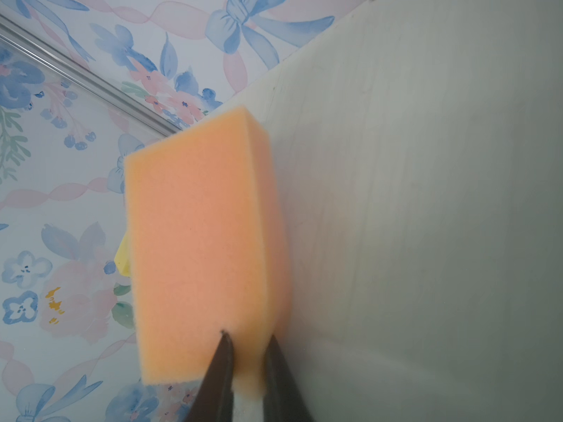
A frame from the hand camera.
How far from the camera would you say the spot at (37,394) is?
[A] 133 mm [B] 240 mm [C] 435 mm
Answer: C
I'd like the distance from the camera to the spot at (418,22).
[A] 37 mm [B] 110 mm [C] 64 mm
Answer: B
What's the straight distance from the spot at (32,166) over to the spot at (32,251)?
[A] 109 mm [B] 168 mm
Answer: B
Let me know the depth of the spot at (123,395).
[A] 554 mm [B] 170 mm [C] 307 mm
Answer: A
